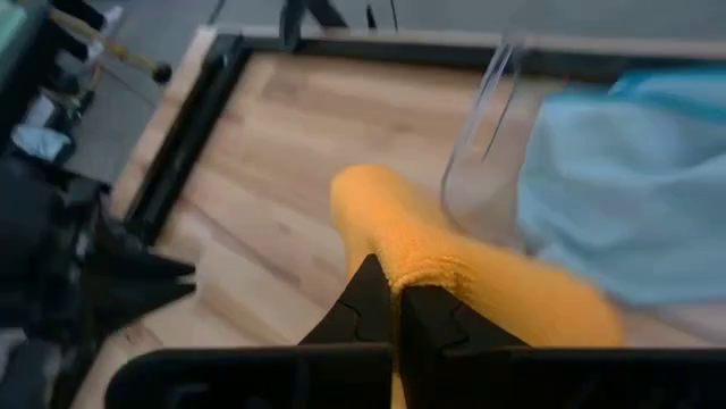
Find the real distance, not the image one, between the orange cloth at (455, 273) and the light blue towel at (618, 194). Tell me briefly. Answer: About 19.2 centimetres, straight-line.
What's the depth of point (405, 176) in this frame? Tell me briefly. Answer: Its depth is about 34.5 centimetres.
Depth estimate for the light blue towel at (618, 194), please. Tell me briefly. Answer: The camera is 22.5 centimetres from the light blue towel at (618, 194).
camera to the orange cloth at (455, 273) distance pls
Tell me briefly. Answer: Close to 9.2 centimetres.
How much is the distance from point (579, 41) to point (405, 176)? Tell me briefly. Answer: Close to 17.7 centimetres.
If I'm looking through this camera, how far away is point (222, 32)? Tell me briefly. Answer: Roughly 56.3 centimetres.
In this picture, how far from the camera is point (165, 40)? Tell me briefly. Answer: About 269.0 centimetres.
